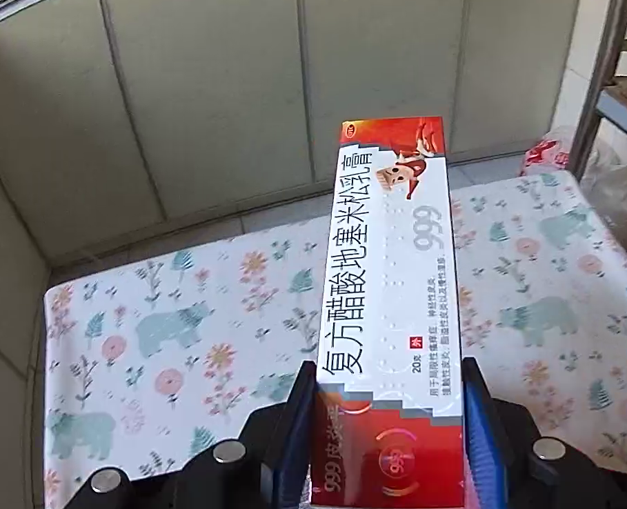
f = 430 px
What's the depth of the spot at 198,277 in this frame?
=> 33.6cm, roughly.
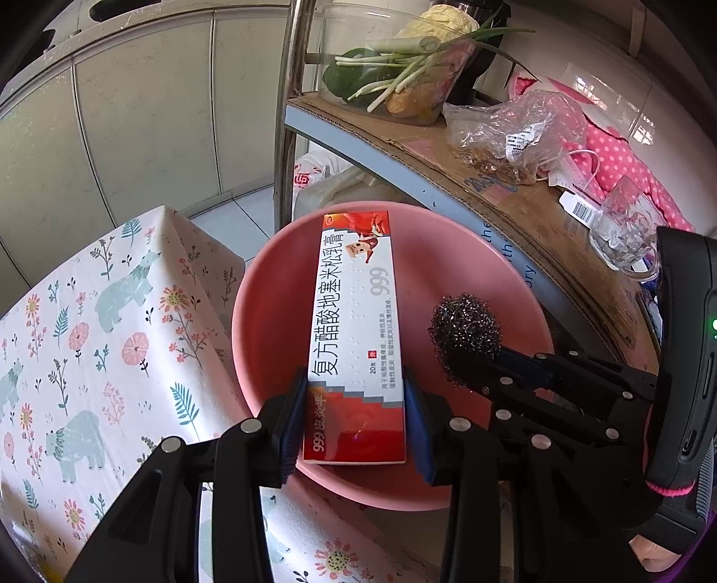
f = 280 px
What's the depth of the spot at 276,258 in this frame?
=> 17.8cm, roughly.
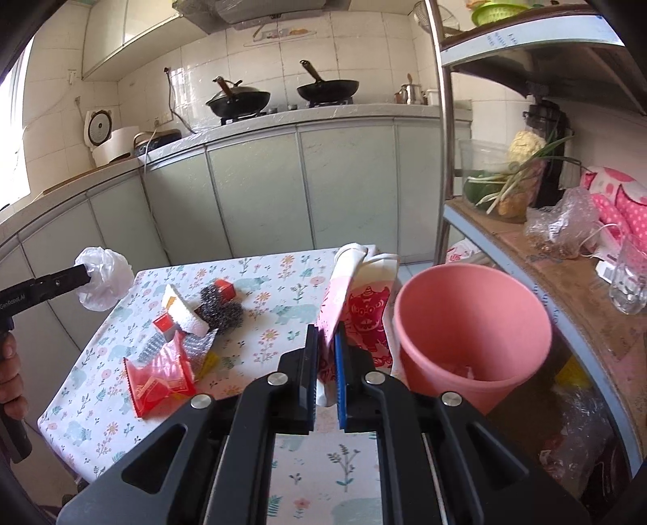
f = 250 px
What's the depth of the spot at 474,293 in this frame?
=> 35.0cm, roughly.
